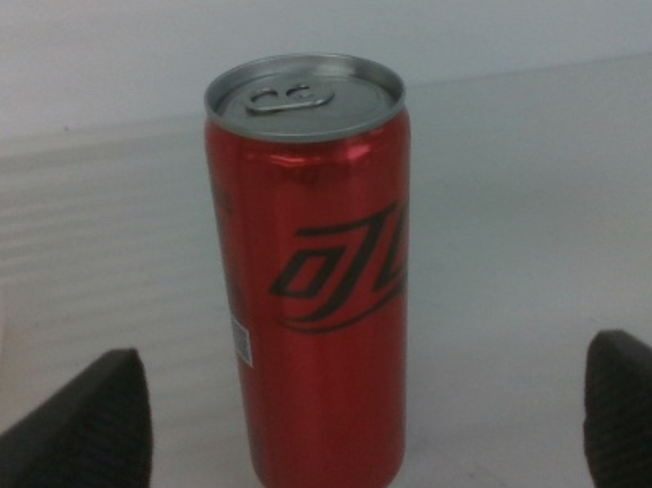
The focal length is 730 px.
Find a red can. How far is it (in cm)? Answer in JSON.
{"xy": [311, 272], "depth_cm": 18.9}
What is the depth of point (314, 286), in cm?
19.3
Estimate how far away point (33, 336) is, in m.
0.342
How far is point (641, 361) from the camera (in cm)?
10.3
